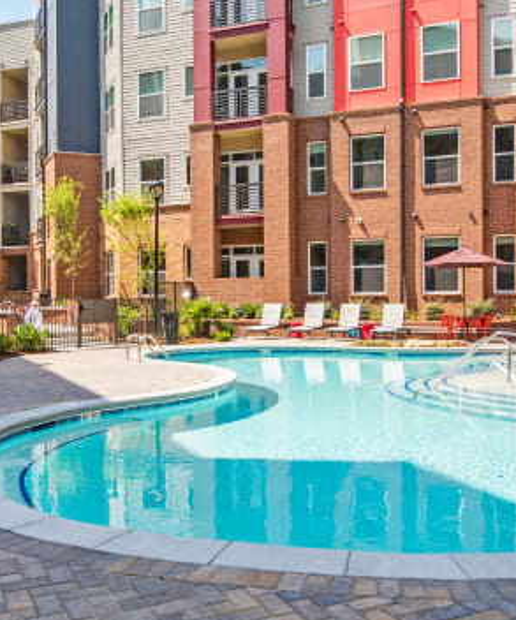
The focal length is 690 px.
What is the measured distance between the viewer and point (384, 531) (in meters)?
5.83

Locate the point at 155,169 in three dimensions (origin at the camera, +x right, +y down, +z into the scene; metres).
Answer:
(-3.75, -5.16, 25.12)

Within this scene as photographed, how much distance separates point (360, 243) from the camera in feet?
71.9

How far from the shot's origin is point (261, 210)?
2313 centimetres

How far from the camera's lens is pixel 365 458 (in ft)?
26.4

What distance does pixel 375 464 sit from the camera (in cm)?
782

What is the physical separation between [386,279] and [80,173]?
13959mm

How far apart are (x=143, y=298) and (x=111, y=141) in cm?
712

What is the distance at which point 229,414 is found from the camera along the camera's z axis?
1053 cm

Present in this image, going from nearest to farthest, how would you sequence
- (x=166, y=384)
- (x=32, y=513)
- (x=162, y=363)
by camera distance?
(x=32, y=513) < (x=166, y=384) < (x=162, y=363)

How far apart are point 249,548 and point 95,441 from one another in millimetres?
4874

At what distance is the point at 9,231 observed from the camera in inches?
1366

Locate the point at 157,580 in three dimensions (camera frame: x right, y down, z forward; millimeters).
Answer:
(-542, 1451, 3802)

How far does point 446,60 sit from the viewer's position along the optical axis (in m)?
21.0

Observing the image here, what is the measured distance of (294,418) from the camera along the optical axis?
404 inches

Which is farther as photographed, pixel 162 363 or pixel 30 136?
pixel 30 136

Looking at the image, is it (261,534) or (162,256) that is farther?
(162,256)

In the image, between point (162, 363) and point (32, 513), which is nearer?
point (32, 513)

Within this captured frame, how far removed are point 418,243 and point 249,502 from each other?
52.3 ft

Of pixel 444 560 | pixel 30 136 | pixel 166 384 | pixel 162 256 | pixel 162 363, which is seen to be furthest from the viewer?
pixel 30 136

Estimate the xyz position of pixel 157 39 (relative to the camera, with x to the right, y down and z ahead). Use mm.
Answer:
(-3700, -9977, 24952)

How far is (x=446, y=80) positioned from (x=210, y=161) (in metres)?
7.90

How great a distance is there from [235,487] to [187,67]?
20496mm
